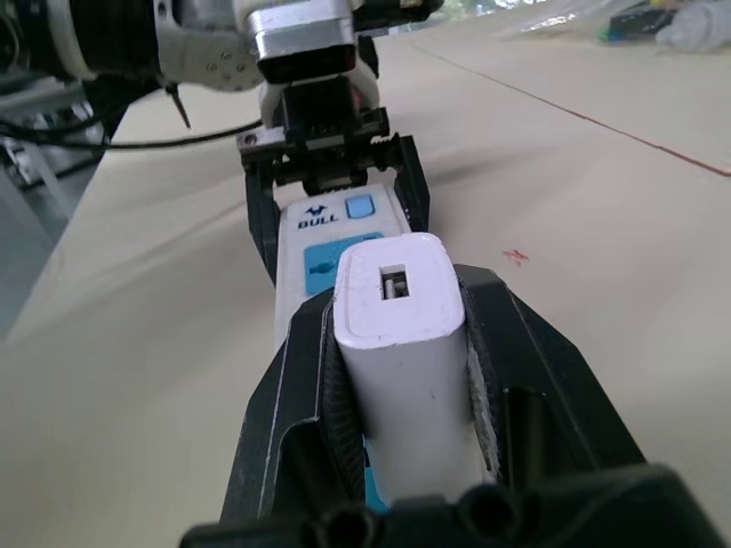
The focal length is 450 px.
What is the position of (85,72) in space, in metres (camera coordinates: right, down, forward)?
(-0.150, -0.110, 0.244)

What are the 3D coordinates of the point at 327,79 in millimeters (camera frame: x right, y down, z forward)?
(-15, -88, 203)

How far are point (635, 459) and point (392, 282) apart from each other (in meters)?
0.047

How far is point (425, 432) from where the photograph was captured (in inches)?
3.12

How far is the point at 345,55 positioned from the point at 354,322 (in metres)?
0.134

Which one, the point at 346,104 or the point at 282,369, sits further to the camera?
the point at 346,104

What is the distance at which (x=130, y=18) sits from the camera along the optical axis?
0.232 m

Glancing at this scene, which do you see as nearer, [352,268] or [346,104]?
[352,268]

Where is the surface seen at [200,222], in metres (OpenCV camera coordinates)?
(-0.102, -0.033, 0.288)

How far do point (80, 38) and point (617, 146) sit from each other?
0.991ft

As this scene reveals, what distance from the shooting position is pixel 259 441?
6.2cm

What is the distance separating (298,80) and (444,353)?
0.547 ft

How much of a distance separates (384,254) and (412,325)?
24 millimetres

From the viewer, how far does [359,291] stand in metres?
0.083

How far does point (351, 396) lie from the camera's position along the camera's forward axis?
7.7 cm

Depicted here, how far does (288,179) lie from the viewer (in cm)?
22.2

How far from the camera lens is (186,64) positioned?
9.98 inches

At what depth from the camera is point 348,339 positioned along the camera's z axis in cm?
7.3

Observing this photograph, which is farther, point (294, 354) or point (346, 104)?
point (346, 104)

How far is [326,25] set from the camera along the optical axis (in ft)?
0.534

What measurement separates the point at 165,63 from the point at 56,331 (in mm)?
155
